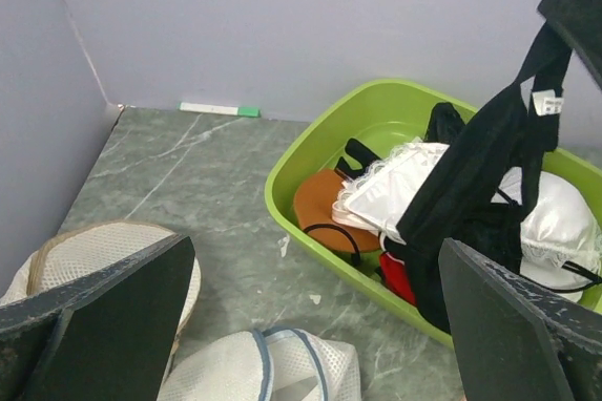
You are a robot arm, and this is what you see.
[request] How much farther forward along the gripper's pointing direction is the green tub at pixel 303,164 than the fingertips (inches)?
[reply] 11.5in along the approach axis.
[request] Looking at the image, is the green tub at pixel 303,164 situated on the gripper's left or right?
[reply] Left.
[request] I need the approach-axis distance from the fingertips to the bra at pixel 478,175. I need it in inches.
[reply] Roughly 4.9in.
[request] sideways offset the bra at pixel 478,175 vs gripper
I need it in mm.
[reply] Probably 103mm to the right.
